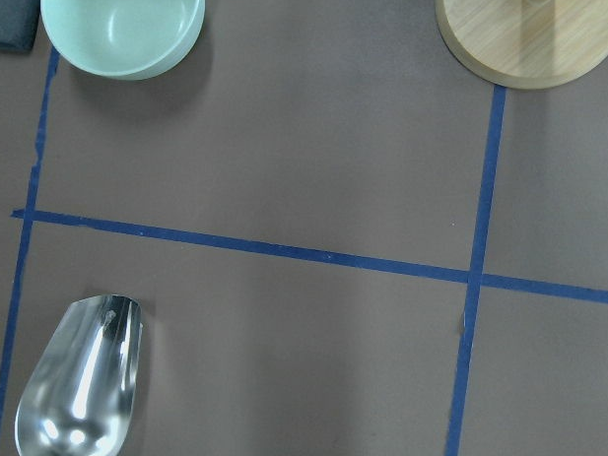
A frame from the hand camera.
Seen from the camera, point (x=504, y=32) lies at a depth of 36 centimeters.
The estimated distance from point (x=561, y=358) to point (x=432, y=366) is 10 centimeters.
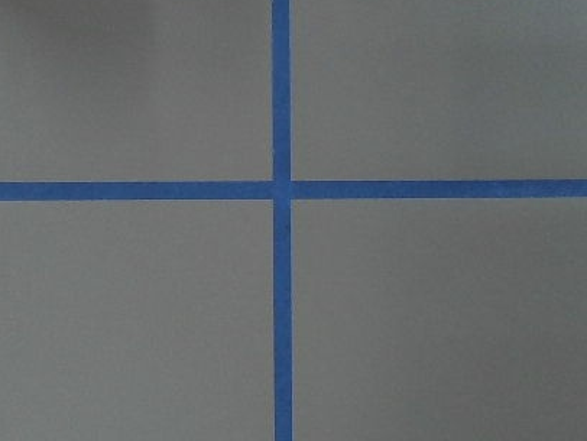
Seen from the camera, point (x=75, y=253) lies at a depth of 36 centimeters.
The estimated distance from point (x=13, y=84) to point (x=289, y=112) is 15 centimeters.
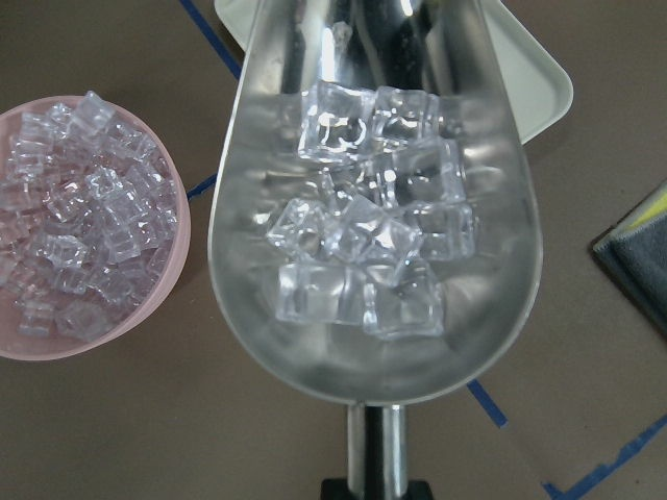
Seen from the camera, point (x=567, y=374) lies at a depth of 40 centimeters.
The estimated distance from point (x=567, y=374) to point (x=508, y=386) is 5 centimeters.
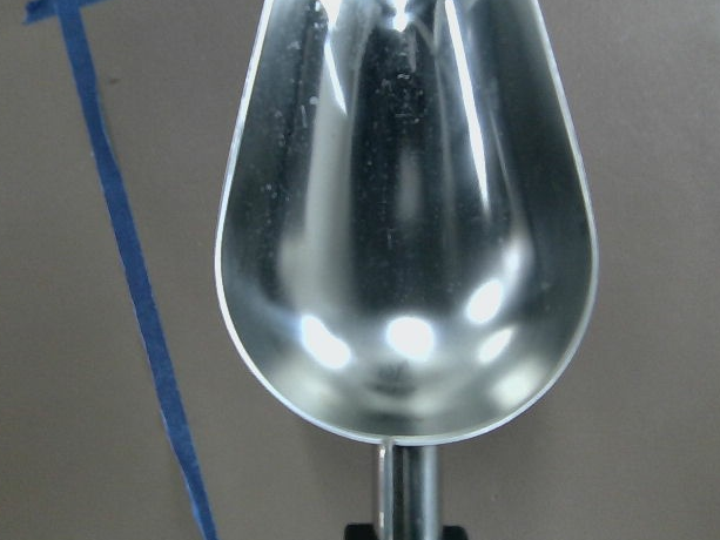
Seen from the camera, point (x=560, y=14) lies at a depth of 21 centimeters.
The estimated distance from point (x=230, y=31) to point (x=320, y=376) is 15 centimeters.
